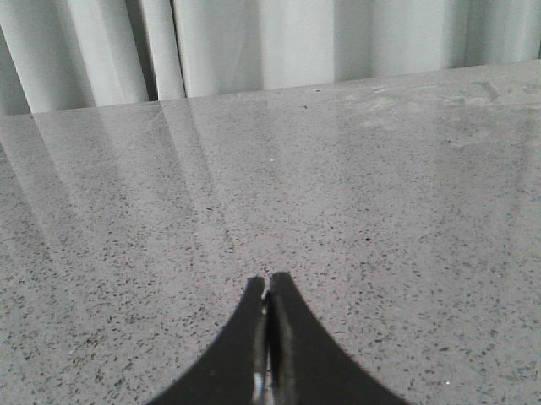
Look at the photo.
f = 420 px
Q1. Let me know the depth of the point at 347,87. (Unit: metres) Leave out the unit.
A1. 0.600

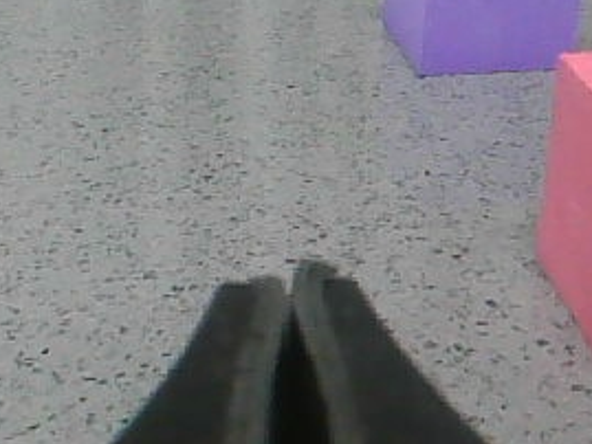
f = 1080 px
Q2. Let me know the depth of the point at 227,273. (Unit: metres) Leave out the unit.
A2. 0.286

